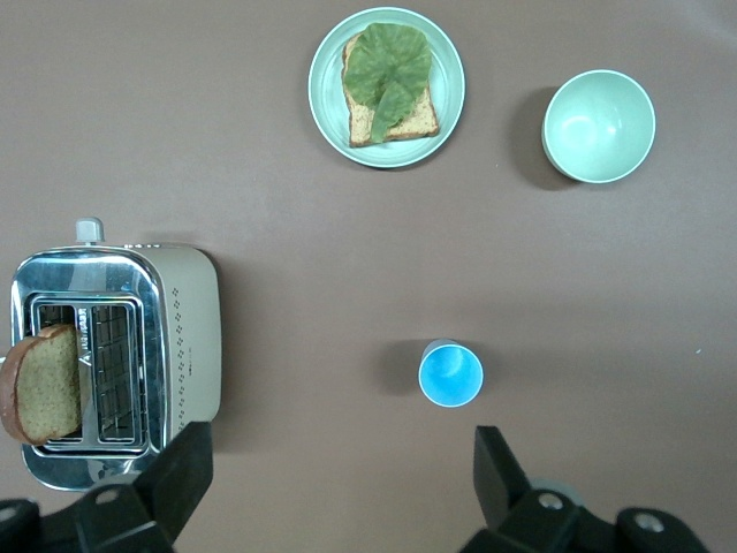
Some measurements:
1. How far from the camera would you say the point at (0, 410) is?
0.396 m
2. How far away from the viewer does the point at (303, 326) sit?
0.618 m
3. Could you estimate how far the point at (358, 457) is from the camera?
0.634 m
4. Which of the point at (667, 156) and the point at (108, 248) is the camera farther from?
the point at (667, 156)
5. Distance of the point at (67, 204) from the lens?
0.605 m
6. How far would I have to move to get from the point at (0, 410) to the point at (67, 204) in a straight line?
0.315 m
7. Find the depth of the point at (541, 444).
0.631 m
